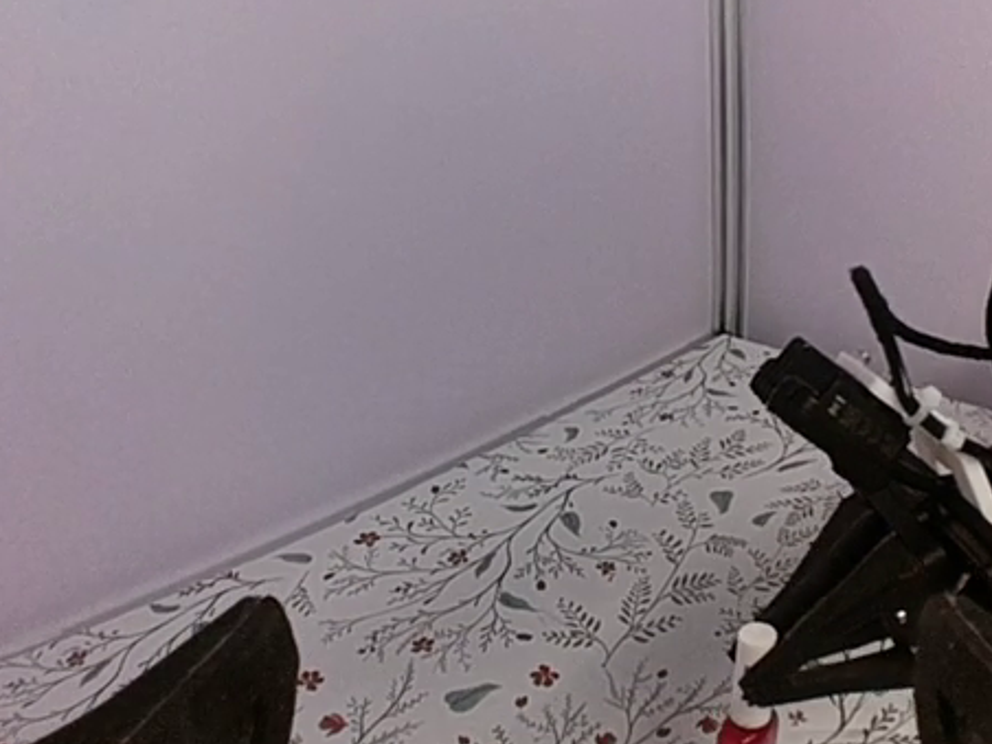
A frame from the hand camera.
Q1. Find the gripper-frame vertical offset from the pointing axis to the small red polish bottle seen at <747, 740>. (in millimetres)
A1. down: 188

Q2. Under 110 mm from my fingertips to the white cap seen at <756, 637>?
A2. No

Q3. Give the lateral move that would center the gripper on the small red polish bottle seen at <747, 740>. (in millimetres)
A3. right: 57

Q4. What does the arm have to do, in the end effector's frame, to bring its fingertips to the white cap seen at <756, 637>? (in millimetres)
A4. right: 57, down: 142, forward: 105

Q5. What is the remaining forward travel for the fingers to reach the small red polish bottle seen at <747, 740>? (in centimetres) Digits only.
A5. 8.6

